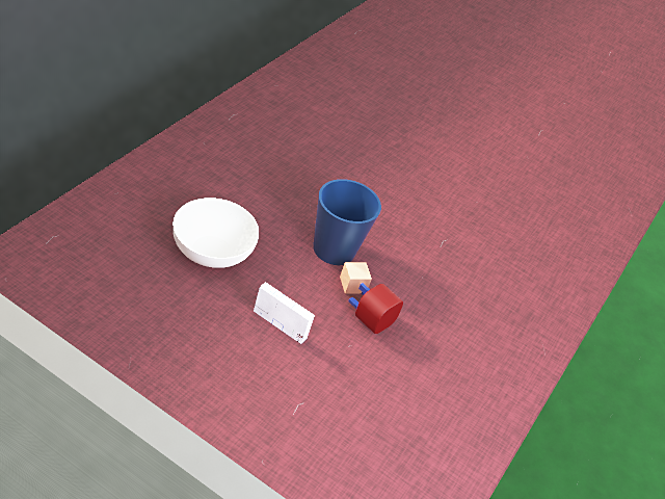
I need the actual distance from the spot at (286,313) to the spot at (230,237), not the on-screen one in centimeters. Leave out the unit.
14.7

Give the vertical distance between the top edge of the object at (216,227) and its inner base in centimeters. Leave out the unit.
3.7

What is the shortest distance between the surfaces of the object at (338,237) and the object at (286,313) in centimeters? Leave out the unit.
10.9

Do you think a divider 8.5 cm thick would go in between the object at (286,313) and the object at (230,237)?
no

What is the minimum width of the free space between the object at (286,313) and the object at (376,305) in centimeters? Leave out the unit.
6.7

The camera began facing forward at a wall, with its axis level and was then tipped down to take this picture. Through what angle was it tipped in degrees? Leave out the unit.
43

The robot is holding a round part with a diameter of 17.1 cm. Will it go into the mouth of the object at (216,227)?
no

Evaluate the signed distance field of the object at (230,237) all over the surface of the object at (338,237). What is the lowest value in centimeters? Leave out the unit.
7.1

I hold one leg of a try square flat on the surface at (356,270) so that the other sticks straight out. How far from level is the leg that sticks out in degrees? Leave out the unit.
90

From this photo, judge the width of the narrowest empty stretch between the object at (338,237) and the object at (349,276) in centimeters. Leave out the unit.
1.6

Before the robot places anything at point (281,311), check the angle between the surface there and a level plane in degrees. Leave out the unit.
90

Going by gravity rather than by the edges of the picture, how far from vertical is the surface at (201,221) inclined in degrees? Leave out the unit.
47

